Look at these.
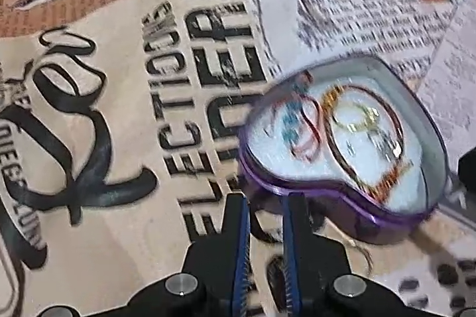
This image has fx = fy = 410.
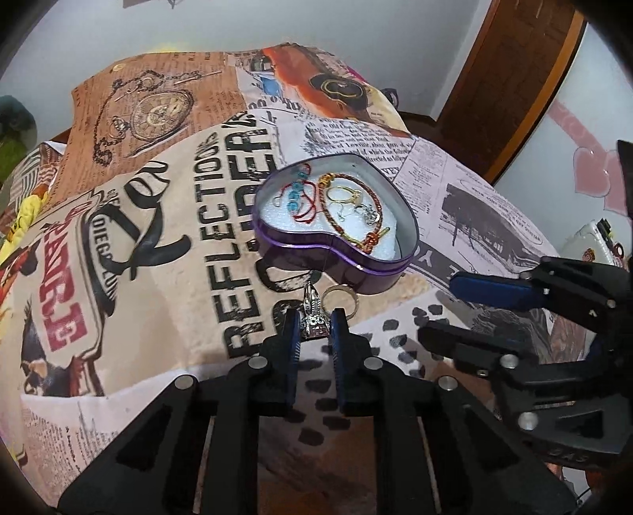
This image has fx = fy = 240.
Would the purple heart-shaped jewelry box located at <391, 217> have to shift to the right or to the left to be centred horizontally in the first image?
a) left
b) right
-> a
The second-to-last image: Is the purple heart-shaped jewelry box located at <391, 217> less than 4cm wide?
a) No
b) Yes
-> a
